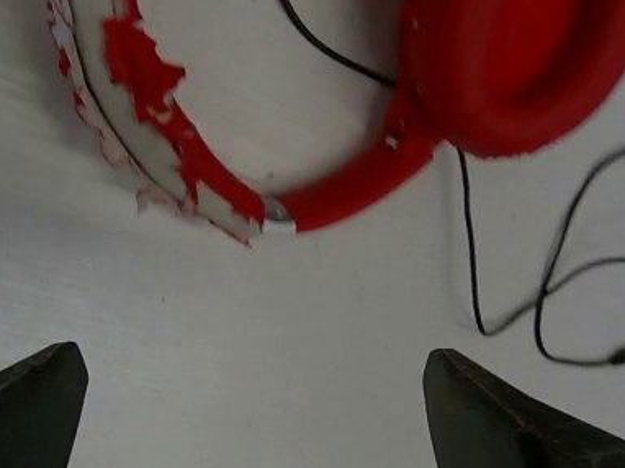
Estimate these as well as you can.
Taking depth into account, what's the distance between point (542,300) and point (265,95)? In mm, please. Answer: About 193 millimetres apart.
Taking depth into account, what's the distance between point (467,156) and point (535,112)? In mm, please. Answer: About 62 millimetres apart.
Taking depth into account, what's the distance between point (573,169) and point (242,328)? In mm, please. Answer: About 188 millimetres apart.
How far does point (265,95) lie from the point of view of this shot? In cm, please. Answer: It's about 23.5 centimetres away.
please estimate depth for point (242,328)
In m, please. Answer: Approximately 0.251 metres.
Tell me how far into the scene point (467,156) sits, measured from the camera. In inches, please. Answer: Somewhere near 11.5 inches.
